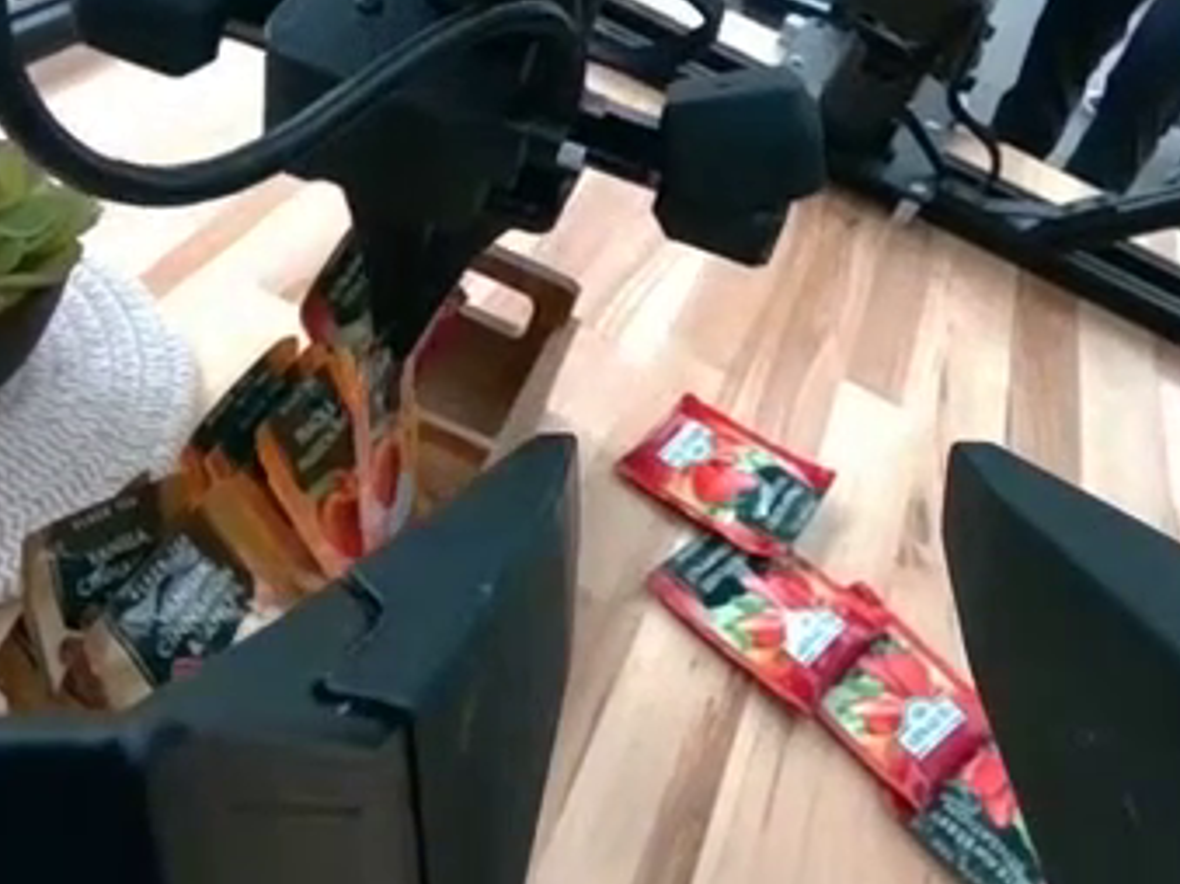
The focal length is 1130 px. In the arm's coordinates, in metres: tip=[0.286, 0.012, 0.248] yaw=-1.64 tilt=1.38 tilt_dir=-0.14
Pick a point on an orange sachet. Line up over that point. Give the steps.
Orange sachet: pixel (332, 443)
Where the gripper would land: below the image
Error right in the image: about -0.057 m
Error up in the image: about 0.176 m
Image right, in the arm's axes = (cos(yaw), sin(yaw)) = (cos(-1.64), sin(-1.64)) = (-0.069, -0.998)
Image up, in the arm's axes = (-sin(yaw), cos(yaw)) = (0.998, -0.069)
Move = error right * image right + error up * image up = -0.057 * (-0.069, -0.998) + 0.176 * (0.998, -0.069) = (0.180, 0.045) m
Goal = tip + move = (0.286, 0.012) + (0.180, 0.045) = (0.466, 0.057) m
Distance to move = sqrt(0.180^2 + 0.045^2) = 0.186 m
Already lined up (within 0.02 m)? 0.186 >= 0.02, so no
